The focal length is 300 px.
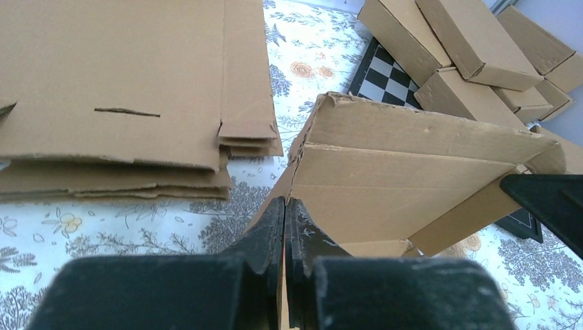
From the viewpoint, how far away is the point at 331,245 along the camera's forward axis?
8.6cm

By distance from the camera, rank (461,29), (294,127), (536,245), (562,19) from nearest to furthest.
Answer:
(294,127) < (536,245) < (461,29) < (562,19)

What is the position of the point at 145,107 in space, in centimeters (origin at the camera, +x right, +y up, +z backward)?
(-15.1, 6.2, -30.0)

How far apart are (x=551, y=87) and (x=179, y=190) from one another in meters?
0.63

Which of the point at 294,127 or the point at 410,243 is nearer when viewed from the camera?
the point at 410,243

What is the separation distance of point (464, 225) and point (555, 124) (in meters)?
0.51

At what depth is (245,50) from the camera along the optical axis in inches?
15.31

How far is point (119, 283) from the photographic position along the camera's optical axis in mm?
31

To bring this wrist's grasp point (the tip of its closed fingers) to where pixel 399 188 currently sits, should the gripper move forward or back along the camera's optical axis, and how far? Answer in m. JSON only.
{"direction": "forward", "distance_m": 0.053}

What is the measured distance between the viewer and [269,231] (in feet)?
0.32

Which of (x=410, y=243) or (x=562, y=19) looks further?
(x=562, y=19)

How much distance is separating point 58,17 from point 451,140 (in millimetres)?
418

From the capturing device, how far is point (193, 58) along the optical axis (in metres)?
0.36

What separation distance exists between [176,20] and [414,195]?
36.6 centimetres

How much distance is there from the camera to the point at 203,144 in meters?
0.29

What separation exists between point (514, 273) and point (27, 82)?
57.9cm

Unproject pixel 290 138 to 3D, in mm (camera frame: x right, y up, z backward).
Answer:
(-3, 37, -366)

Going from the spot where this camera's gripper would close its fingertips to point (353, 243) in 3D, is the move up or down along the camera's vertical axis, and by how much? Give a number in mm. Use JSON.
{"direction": "down", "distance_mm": 51}

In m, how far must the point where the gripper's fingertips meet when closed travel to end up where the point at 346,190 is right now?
0.05

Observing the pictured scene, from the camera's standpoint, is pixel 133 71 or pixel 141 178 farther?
pixel 133 71

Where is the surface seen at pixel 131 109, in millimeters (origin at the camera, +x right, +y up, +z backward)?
(-162, 59, -294)

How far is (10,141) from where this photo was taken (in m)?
0.24

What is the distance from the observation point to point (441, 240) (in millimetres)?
281

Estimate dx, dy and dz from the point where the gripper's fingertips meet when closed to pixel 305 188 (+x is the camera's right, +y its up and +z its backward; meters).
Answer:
(0.009, 0.007, -0.022)

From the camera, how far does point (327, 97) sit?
0.12 meters

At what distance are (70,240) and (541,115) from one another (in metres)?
0.71

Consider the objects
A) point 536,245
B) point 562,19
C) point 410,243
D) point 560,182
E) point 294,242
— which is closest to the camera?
point 294,242
